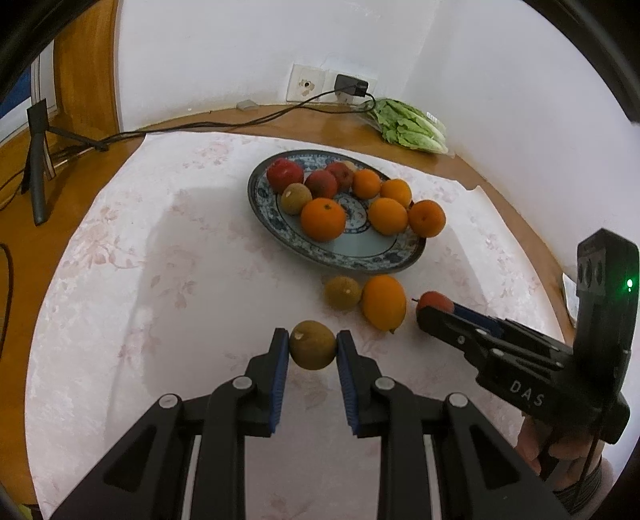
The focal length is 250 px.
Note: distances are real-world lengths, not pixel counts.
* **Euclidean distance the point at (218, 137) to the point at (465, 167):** 571 mm
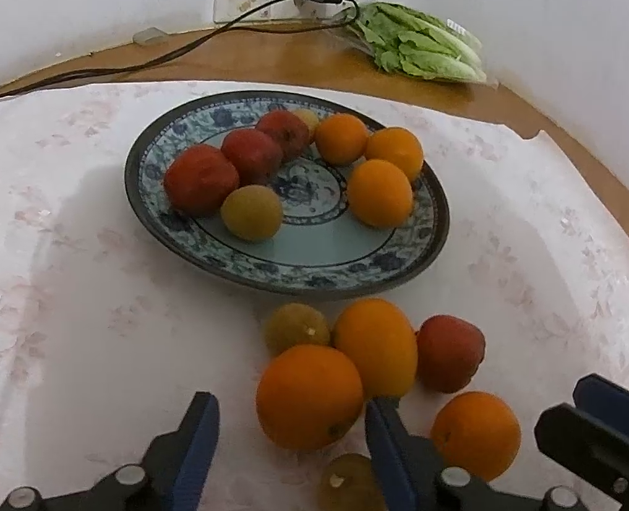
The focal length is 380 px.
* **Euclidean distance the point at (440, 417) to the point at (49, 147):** 267 mm
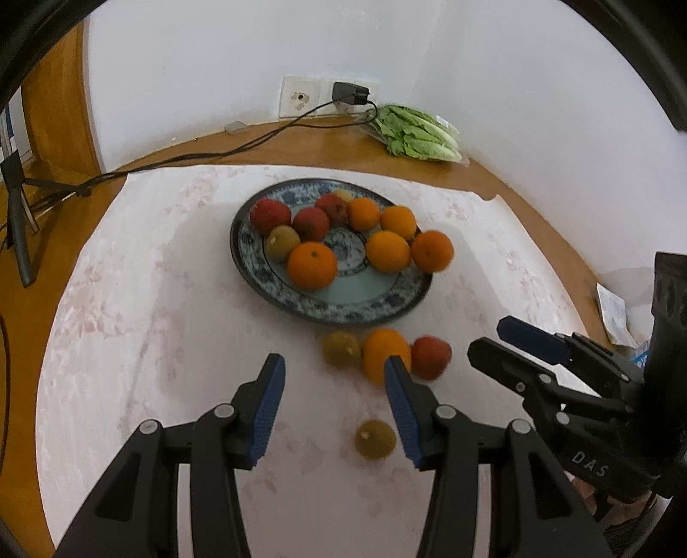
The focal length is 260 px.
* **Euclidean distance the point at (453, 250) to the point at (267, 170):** 234 mm
